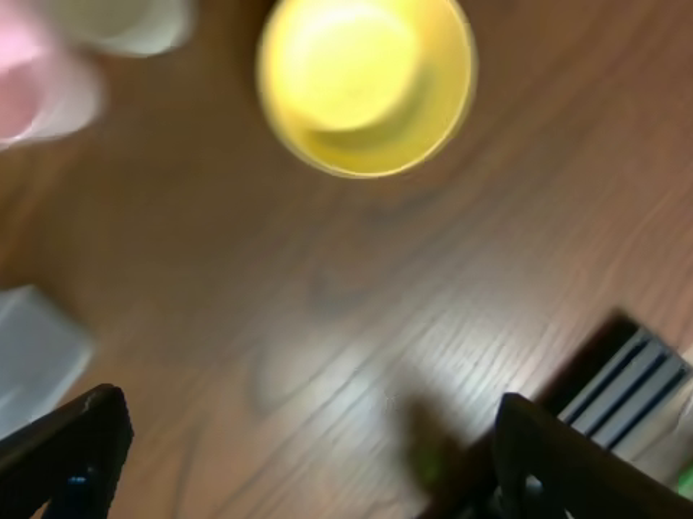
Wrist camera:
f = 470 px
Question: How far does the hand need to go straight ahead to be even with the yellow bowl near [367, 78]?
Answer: 25.6 cm

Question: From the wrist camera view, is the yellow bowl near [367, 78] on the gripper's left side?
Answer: Nope

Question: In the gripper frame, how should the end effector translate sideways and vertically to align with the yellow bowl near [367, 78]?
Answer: 3.9 cm to the right, 5.1 cm up

